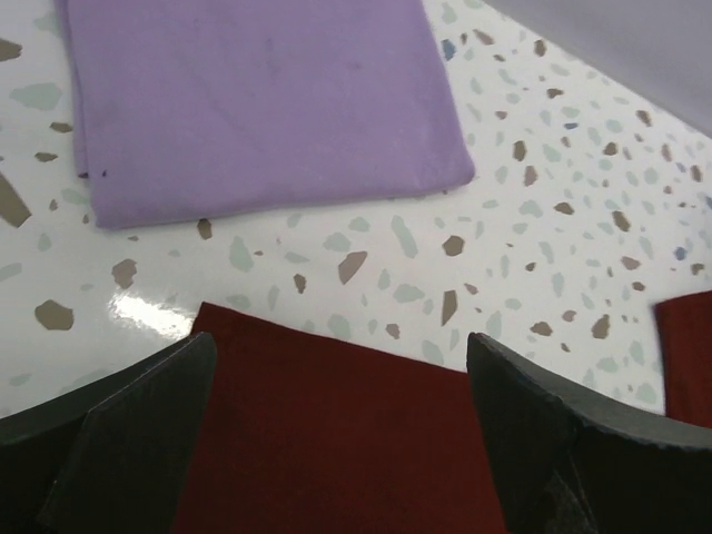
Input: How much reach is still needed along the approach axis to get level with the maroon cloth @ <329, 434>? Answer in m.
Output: 0.016 m
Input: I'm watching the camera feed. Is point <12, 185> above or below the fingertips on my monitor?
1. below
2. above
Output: 2. above
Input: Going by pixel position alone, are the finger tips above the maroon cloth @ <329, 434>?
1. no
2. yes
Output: 2. yes
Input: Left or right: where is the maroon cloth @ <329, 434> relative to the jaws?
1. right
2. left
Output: 2. left
